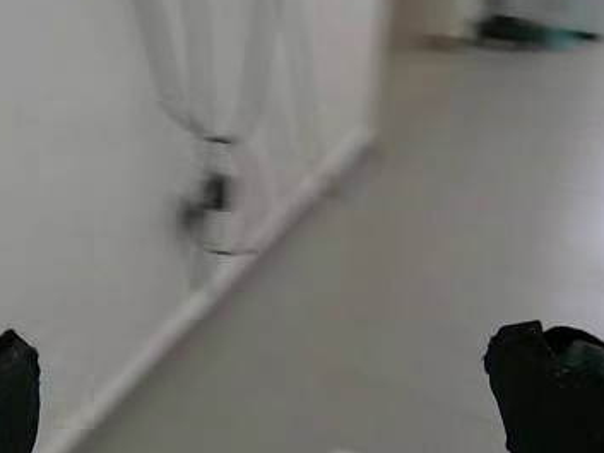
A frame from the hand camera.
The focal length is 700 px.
From the camera, how far is pixel 551,445? -> 0.091 m
Order pixel 137,212 and pixel 185,318 by distance to the camera: which is closest? -> pixel 137,212
Hey, which is nearer the camera, pixel 225,176 or pixel 171,118? -> pixel 171,118
Could you estimate how far pixel 177,144 is from the camera? -> 1.009 m
Camera-to-pixel 118,182 range? -> 0.892 m
Pixel 118,182 is how far from pixel 225,176? -> 0.282 m
